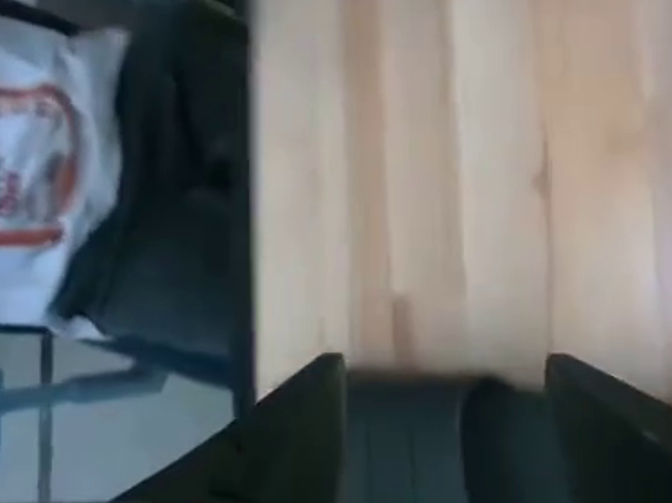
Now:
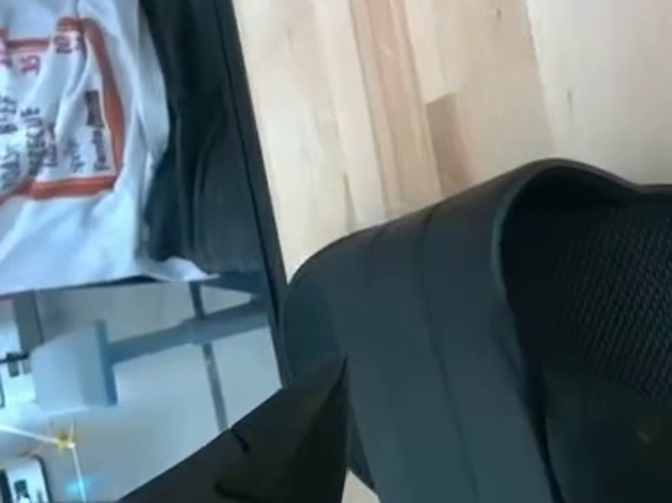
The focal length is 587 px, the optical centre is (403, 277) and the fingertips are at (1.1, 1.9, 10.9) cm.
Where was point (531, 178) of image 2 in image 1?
[476, 384]
